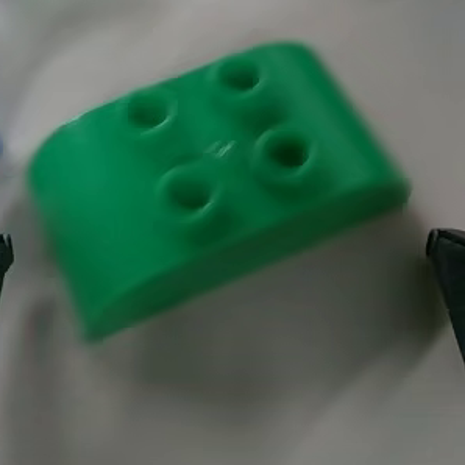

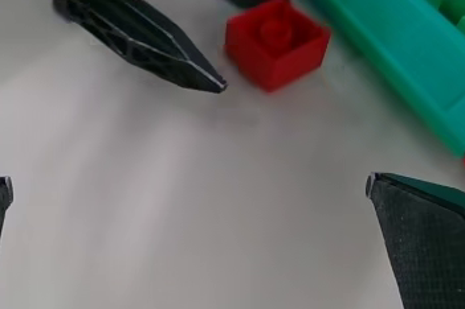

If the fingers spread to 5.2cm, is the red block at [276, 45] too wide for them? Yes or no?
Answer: no
